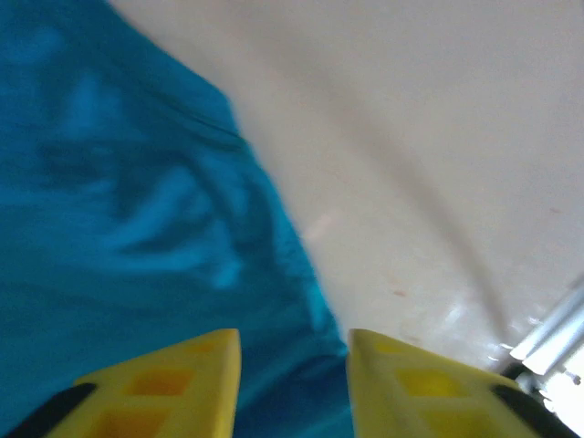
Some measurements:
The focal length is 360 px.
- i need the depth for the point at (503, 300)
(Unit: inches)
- Depth: 9.4 in.
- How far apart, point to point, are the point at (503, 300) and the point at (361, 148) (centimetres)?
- Best guess: 15.3 cm.
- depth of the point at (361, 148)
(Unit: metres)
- About 0.177 m.
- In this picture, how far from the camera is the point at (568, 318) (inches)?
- About 10.5 in from the camera.
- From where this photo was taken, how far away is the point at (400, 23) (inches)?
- About 6.5 in from the camera.
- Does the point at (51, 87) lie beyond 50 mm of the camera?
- yep
